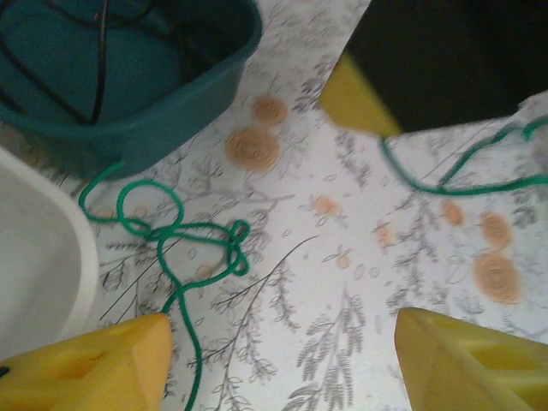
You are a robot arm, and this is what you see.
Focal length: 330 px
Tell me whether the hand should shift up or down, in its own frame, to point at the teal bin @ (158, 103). up
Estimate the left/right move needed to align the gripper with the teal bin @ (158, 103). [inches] left: 2.4
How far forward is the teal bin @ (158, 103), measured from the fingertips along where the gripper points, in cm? 9.9
